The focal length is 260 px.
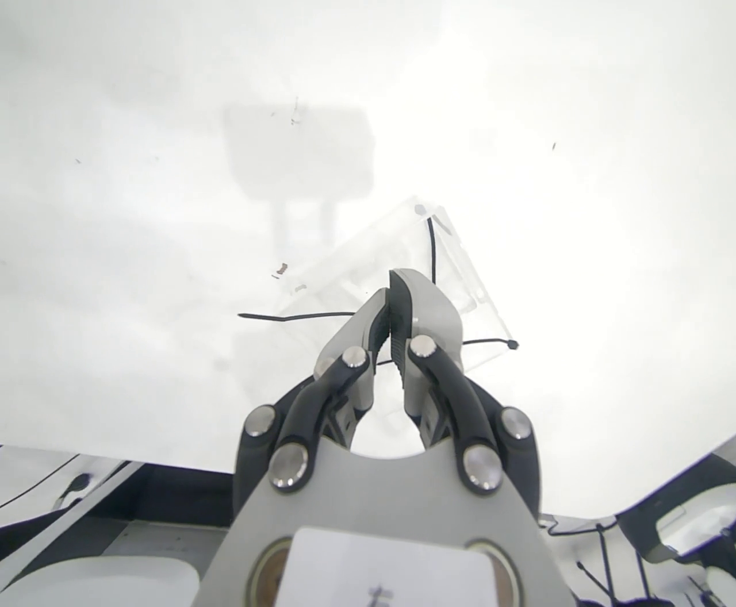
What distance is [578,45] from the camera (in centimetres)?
12.2

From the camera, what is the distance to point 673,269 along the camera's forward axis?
18.2cm

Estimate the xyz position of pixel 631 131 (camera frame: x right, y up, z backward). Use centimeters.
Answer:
(13.2, 8.4, -14.0)

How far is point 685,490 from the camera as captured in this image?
4.039 feet

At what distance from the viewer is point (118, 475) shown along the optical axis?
14.62 inches

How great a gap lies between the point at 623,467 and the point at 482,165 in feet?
1.258

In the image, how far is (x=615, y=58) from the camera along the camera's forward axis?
0.125 meters

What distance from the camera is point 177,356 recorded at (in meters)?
0.171

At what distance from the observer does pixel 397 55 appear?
117 mm

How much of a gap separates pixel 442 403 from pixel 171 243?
0.529 ft

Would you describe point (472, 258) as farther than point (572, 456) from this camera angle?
No

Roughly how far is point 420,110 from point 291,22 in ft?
0.212

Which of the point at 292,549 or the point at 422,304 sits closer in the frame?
the point at 292,549

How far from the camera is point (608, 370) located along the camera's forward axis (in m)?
0.222

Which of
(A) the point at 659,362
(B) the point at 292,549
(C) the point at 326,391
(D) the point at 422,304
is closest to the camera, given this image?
(B) the point at 292,549

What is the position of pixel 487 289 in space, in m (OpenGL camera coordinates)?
(0.067, -0.004, -0.176)

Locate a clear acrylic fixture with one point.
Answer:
(467, 275)

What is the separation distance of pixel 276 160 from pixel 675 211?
242 millimetres
